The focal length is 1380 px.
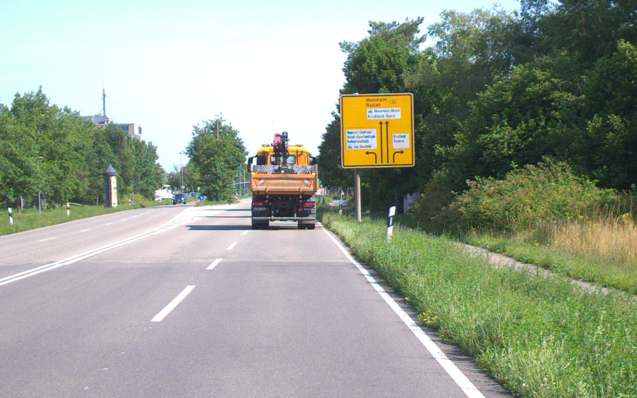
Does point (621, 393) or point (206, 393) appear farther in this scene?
point (206, 393)

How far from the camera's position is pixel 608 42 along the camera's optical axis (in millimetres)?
53074

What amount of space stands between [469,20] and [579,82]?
25259mm

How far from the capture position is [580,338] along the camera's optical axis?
11.8 meters

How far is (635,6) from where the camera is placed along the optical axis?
180 ft

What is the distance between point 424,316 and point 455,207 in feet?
107

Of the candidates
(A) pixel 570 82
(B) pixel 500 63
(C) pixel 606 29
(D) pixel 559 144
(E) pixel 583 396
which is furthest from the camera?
(B) pixel 500 63

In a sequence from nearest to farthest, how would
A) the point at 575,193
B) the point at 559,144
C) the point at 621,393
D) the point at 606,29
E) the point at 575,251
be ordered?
the point at 621,393, the point at 575,251, the point at 575,193, the point at 559,144, the point at 606,29

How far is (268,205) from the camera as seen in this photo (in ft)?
172

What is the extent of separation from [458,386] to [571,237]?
22325 millimetres

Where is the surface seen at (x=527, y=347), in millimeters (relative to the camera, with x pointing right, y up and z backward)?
(1745, -1232, -11523)

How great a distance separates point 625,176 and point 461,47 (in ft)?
109

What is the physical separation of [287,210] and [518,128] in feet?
30.7

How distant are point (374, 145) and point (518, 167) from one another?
12.6 m

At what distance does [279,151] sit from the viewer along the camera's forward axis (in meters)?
57.2

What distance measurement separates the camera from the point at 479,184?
51077 millimetres

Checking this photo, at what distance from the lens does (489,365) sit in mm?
12047

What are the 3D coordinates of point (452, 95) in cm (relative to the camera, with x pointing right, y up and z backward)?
(752, 578, -7793)

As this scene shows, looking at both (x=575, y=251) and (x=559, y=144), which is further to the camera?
(x=559, y=144)

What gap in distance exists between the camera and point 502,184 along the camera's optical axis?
45.4 meters

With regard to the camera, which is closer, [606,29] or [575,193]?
[575,193]

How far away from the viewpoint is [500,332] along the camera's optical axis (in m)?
12.2

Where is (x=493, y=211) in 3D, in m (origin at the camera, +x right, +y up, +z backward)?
(5.47, -0.40, -43.14)
